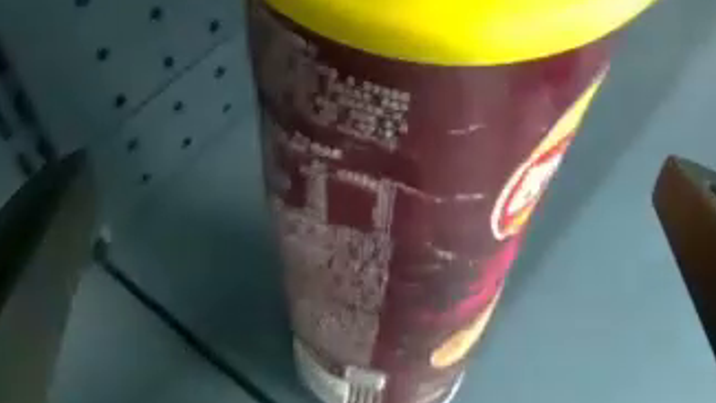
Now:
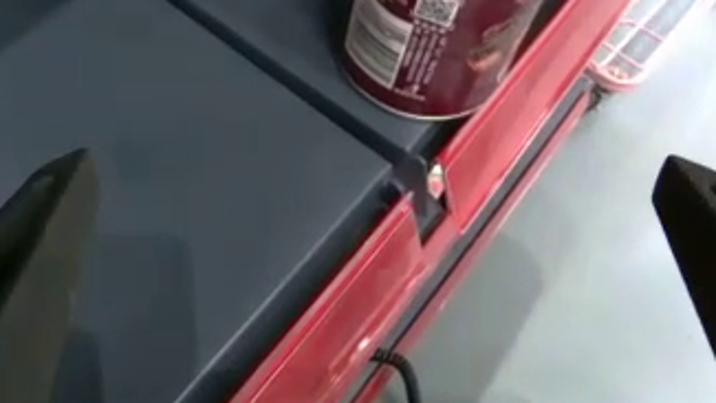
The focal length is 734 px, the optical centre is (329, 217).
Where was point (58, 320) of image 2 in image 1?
on the gripper
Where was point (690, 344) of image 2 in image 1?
out of view
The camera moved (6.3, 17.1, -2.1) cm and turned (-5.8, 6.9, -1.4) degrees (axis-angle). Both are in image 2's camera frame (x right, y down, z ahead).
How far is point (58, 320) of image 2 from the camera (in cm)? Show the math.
In image 1: it moves with the camera, so can't triangulate
Depth ≈ 11.0 cm
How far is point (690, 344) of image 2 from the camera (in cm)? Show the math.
In image 1: out of view, so can't triangulate
Depth ≈ 123.9 cm
